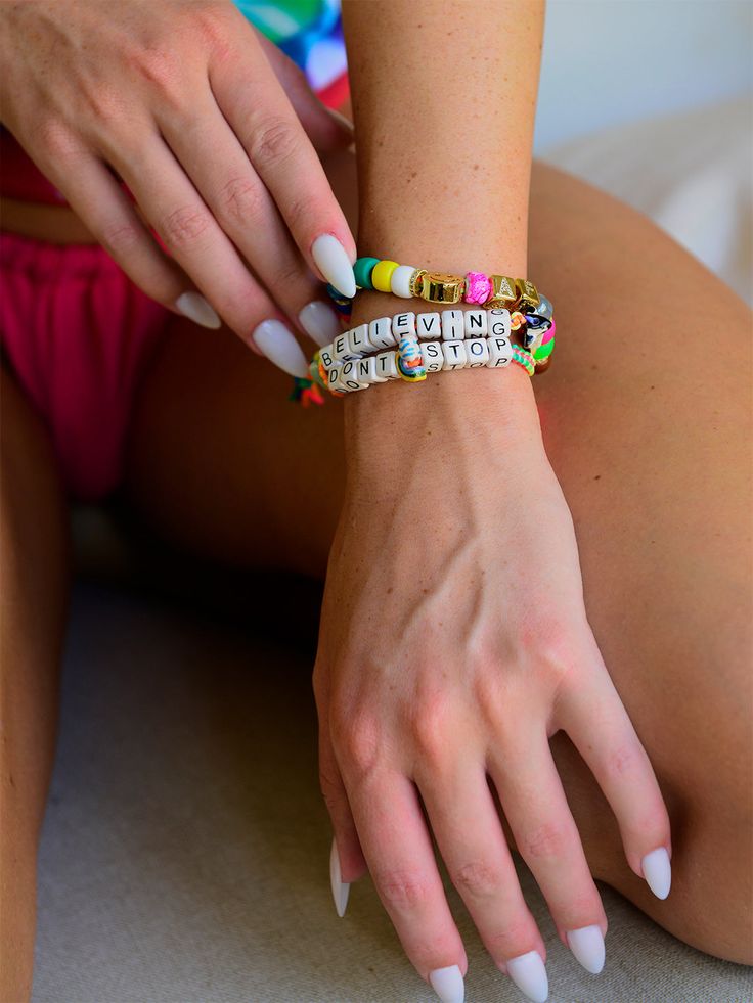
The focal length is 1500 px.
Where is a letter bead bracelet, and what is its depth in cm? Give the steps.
Pixel: (427, 349)
Edge pixels: (296, 381), (554, 328)
Size in the image = √((554 - 296)² + (381 - 328)²) = 263 px
Actual size ≈ 7.2 cm
Depth = focal length × actual size / size in the image = 1500 × 7.2 / 263 = 41.1 cm
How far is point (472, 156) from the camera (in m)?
0.430
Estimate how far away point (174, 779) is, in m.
0.500
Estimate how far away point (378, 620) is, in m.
0.395
